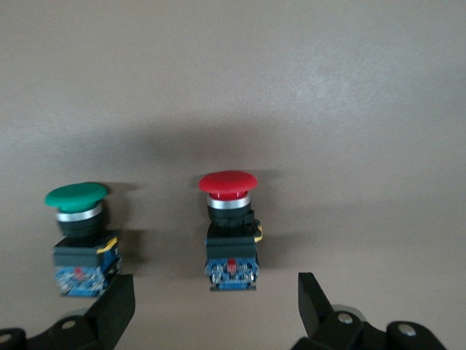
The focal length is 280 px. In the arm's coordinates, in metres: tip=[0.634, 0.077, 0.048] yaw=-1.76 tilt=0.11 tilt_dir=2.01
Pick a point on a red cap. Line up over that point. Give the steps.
Red cap: pixel (230, 185)
Going straight down, the gripper lands at: (222, 257)
Gap right in the picture ~ 0.006 m
Gap up in the picture ~ 0.049 m
Picture right, in the arm's axes = (cos(yaw), sin(yaw)) = (cos(-1.76), sin(-1.76)) = (-0.188, -0.982)
Picture up, in the arm's axes = (-sin(yaw), cos(yaw)) = (0.982, -0.188)
Move = gap right * picture right + gap up * picture up = 0.006 * (-0.188, -0.982) + 0.049 * (0.982, -0.188) = (0.047, -0.015) m
Target = tip + move = (0.634, 0.077) + (0.047, -0.015) = (0.681, 0.062) m
Distance to move = sqrt(0.047**2 + (-0.015)**2) = 0.049 m
Already lined up (within 0.02 m)? 0.049 >= 0.02, so no
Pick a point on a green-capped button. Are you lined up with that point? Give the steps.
Green-capped button: pixel (76, 197)
Going straight down, the gripper lands at: (222, 257)
Gap right in the picture ~ -0.099 m
Gap up in the picture ~ 0.040 m
Picture right, in the arm's axes = (cos(yaw), sin(yaw)) = (cos(-1.76), sin(-1.76)) = (-0.188, -0.982)
Picture up, in the arm's axes = (-sin(yaw), cos(yaw)) = (0.982, -0.188)
Move = gap right * picture right + gap up * picture up = -0.099 * (-0.188, -0.982) + 0.040 * (0.982, -0.188) = (0.058, 0.090) m
Target = tip + move = (0.634, 0.077) + (0.058, 0.090) = (0.692, 0.167) m
Distance to move = sqrt(0.058**2 + 0.090**2) = 0.107 m
Lined up (within 0.02 m)? 0.107 >= 0.02, so no
